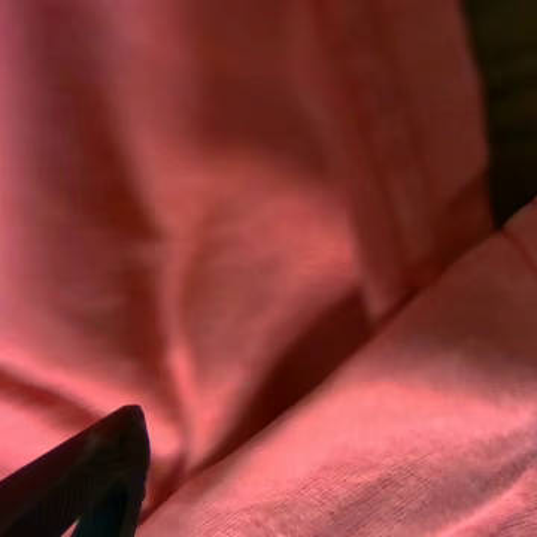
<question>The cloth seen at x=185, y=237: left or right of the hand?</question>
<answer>Left</answer>
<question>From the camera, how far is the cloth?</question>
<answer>Approx. 4.1 inches</answer>
